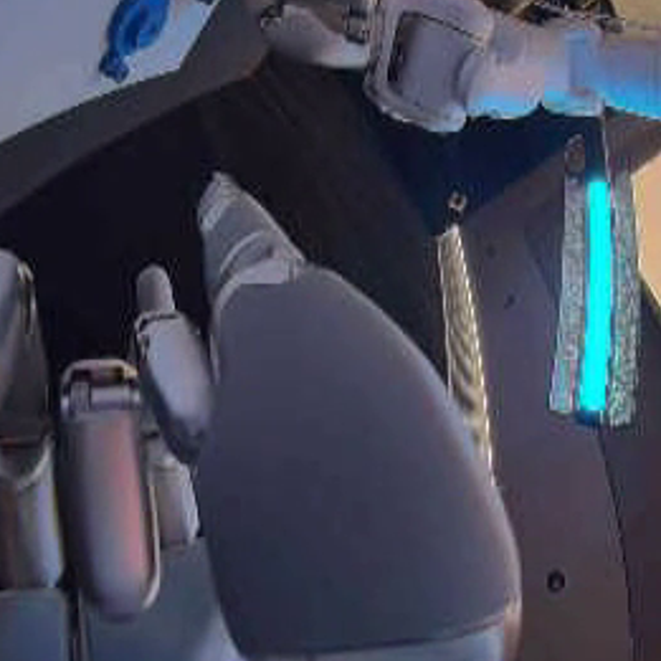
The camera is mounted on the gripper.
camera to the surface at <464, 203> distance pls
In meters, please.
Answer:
About 2.54 m.
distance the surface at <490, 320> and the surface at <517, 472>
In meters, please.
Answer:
About 0.79 m.
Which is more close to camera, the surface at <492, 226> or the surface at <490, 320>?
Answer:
The surface at <490, 320>.
